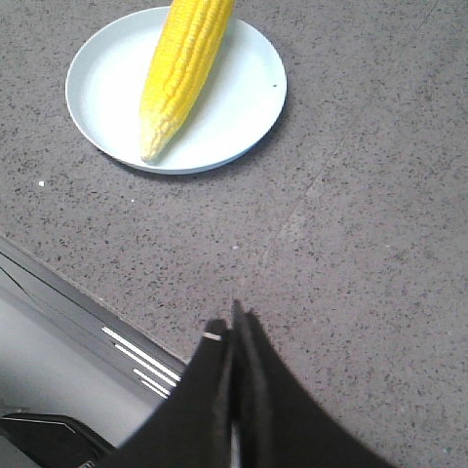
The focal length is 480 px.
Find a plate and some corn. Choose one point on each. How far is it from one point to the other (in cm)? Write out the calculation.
Plate: pixel (241, 99), depth ≈ 41.7 cm
Corn: pixel (191, 38), depth ≈ 37.9 cm
Offset in the image plane ≈ 5.6 cm
Depth offset = 41.7 - 37.9 = 3.8 cm
Total distance = sqrt(offset in the image plane^2 + depth offset^2) = sqrt(5.6^2 + 3.8^2) = 6.8 cm
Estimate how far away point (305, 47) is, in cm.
45.6
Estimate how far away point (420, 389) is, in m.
0.31
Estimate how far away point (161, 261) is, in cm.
34.6
